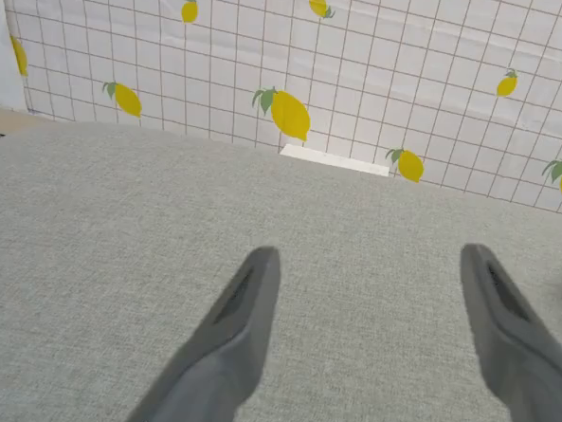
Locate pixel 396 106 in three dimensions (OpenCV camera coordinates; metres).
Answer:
(0.220, -0.201, 0.870)

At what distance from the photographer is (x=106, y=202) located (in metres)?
0.332

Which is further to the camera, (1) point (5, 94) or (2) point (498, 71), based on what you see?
(1) point (5, 94)

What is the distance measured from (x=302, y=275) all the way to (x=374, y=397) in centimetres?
8.9

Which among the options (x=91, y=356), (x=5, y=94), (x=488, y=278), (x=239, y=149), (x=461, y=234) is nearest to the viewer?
(x=488, y=278)

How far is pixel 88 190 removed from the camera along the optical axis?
34.5 cm

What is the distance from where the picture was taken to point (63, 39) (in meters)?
0.984

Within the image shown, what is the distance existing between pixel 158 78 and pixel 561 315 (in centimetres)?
88.9

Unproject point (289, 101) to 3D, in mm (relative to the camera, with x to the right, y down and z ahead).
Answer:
(18, -215, 925)

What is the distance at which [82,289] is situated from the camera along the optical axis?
257mm

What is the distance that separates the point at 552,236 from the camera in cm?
35.0

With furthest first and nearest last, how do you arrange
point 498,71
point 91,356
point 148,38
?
point 148,38, point 498,71, point 91,356

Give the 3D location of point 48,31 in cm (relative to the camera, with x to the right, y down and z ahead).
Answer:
(-45.0, -35.1, 98.4)

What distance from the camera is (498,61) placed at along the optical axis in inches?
30.70

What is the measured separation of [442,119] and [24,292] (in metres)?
0.776

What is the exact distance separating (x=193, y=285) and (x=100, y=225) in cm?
8.4

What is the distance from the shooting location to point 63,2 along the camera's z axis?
3.090 ft

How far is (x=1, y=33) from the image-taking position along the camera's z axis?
39.75 inches

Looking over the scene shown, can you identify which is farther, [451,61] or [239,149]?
[451,61]

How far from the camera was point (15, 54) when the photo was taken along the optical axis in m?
1.028

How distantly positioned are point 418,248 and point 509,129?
2.129 ft

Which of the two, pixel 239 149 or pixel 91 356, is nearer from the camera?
pixel 91 356

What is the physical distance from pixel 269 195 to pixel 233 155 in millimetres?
83
